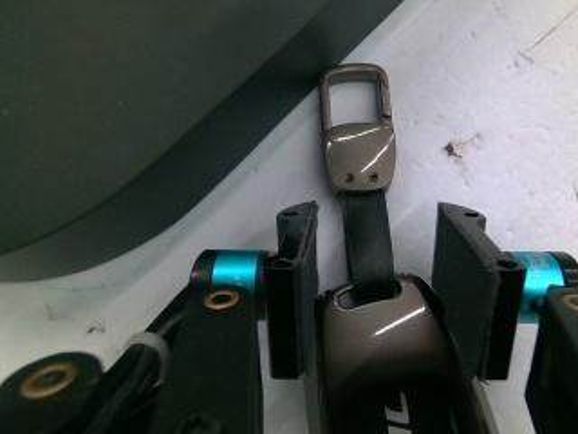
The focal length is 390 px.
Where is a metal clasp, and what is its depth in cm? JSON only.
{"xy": [360, 141], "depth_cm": 11.0}
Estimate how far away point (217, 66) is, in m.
0.126
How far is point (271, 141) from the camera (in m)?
0.121
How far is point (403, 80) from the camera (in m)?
0.125
